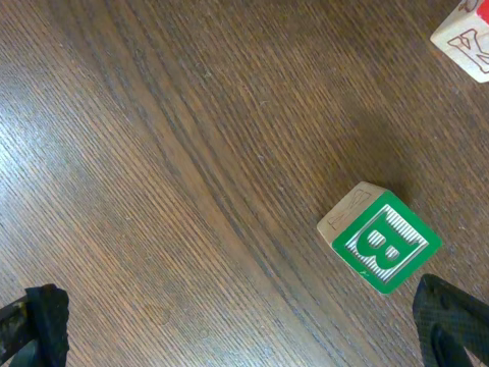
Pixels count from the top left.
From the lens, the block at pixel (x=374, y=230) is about 0.157 meters away.
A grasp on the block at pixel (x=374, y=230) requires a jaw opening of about 0.049 meters.
